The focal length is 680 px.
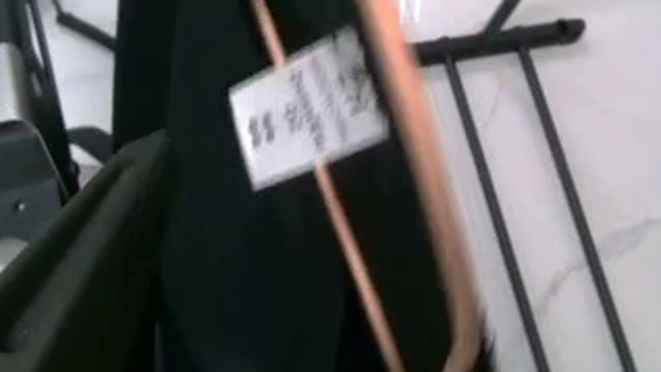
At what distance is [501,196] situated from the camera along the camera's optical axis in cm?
112.5

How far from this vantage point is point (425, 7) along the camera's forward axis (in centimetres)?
120.4

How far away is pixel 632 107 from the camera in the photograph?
1196mm

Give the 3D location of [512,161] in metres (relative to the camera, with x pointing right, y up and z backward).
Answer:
(0.314, 0.044, -1.145)

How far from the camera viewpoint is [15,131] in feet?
1.314

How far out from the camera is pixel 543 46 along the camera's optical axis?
1.209m

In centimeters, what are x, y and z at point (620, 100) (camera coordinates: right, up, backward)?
(53.2, 15.6, -119.7)

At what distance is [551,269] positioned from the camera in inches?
43.42

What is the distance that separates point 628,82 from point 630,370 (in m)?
0.517

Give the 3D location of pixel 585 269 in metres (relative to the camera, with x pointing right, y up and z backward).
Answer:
(0.427, -0.139, -1.107)

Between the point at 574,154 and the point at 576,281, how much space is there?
0.733ft

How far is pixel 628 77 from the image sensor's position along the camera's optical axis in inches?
47.67

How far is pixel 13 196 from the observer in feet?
1.373

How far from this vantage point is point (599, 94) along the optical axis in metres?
1.196
